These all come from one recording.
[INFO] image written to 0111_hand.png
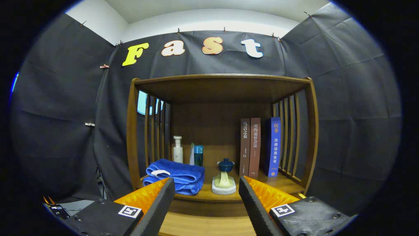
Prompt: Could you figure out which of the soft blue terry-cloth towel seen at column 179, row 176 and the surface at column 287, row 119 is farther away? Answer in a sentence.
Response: Between the soft blue terry-cloth towel seen at column 179, row 176 and the surface at column 287, row 119, the one lying at greater depth is the surface at column 287, row 119.

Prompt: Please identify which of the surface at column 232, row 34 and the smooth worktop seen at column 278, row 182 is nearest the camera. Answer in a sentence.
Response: In the depth comparison of the surface at column 232, row 34 and the smooth worktop seen at column 278, row 182, the closer one is the smooth worktop seen at column 278, row 182.

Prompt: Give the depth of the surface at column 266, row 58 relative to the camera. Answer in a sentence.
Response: The camera sees the surface at column 266, row 58 at a depth of 106.4 cm.

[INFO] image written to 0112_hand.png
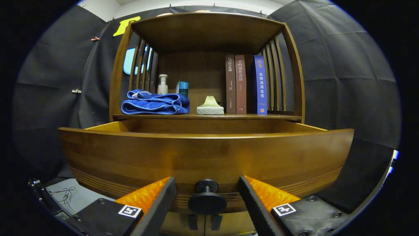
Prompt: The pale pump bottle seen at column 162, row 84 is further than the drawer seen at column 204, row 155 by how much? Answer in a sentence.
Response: Behind the drawer seen at column 204, row 155, at a greater camera distance, sits the pale pump bottle seen at column 162, row 84, by 38.7 cm.

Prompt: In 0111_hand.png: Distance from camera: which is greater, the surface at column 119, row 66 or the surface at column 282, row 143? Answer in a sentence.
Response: In terms of distance to the camera, between the surface at column 119, row 66 and the surface at column 282, row 143 the larger belongs to the surface at column 119, row 66.

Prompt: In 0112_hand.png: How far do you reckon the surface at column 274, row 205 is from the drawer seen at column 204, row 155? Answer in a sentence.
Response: Measured point to point, the surface at column 274, row 205 and the drawer seen at column 204, row 155 are 8.7 cm apart.

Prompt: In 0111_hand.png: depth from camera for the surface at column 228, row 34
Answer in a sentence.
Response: In camera coordinates, the surface at column 228, row 34 has a depth of 112.5 cm.

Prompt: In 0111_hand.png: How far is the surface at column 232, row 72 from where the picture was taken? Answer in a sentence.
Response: Along the camera's viewing axis, the surface at column 232, row 72 is 104.2 cm out.

